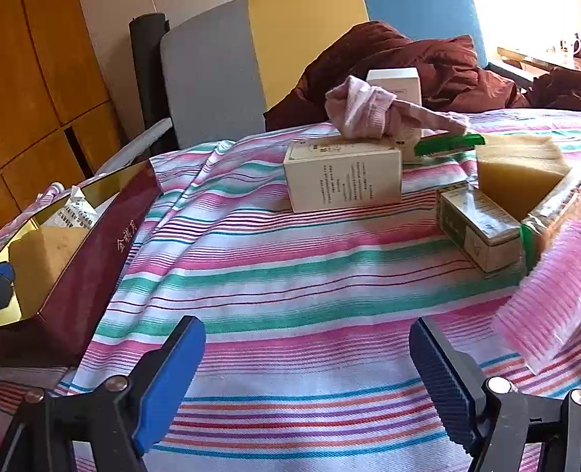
The distance from the camera to the spot at <270, 443> is 12.1 centimetres.
Depth comparison of the spot at <292, 167> and the spot at <472, 94>: the farther is the spot at <472, 94>.
Of the spot at <298, 422> and the spot at <467, 81>, the one sitting further away is the spot at <467, 81>.
Looking through the camera, the spot at <73, 264> is about 20.3 centimetres away.
The distance between the lens and the spot at <353, 263> is 20.6 centimetres.
In the real scene, the spot at <73, 264> and the spot at <270, 443> are separated by 19.4 centimetres, point to point.
